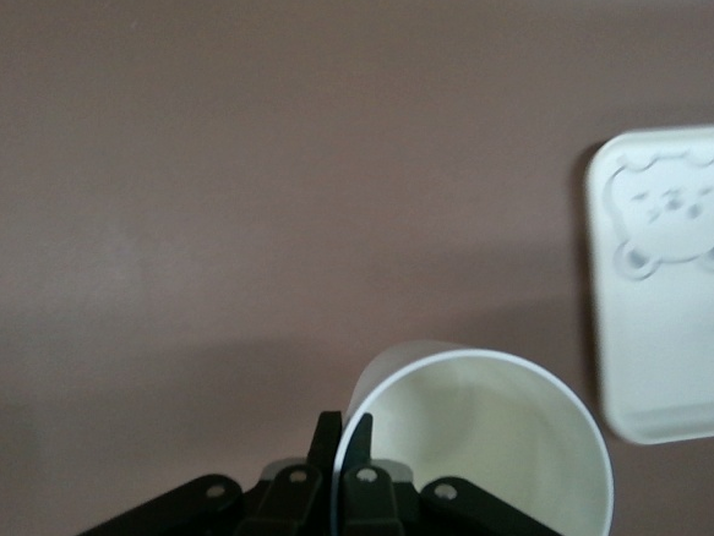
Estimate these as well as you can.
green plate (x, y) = not in view
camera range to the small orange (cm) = small orange not visible
